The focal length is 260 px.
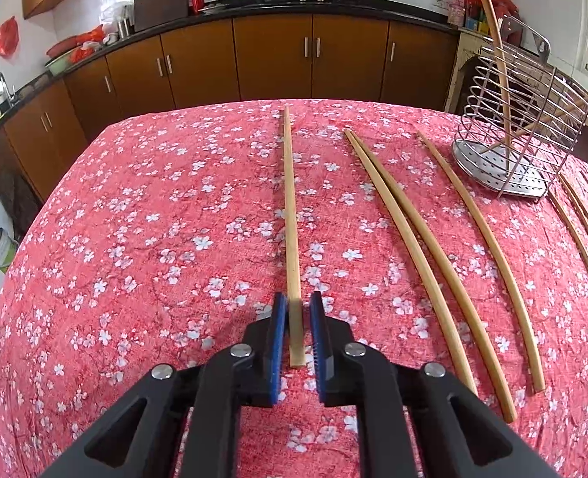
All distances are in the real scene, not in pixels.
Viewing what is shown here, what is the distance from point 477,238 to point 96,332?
0.870ft

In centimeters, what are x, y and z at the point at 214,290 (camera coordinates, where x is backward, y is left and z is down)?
(-13.7, 4.4, 2.9)

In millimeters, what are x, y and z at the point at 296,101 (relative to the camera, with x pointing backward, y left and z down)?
(-294, -3, -174)

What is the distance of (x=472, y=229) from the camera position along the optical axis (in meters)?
0.16

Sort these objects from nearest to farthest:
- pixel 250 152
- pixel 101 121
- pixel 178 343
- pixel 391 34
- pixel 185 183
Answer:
pixel 178 343
pixel 185 183
pixel 250 152
pixel 391 34
pixel 101 121

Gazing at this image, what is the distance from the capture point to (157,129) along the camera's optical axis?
0.26m

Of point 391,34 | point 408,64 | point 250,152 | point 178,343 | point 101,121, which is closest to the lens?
point 178,343

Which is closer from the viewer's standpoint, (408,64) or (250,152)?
(250,152)

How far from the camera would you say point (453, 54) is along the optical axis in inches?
36.55

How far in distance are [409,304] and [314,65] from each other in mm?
1303

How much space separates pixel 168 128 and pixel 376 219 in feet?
0.84

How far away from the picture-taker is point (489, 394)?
0.09m

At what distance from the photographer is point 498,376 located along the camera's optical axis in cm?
9.2

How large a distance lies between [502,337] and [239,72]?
1.39 metres

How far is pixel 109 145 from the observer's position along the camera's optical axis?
24.9 centimetres

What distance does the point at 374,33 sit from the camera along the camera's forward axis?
0.91 metres

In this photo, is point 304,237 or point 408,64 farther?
point 408,64

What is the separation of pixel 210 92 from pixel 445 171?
133.1 cm

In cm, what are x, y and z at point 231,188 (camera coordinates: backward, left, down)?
(-19.0, 4.8, -3.8)

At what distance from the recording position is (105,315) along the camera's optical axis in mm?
124

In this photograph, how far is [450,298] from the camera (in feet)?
0.42

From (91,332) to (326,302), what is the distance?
0.478 feet

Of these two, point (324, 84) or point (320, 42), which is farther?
point (324, 84)
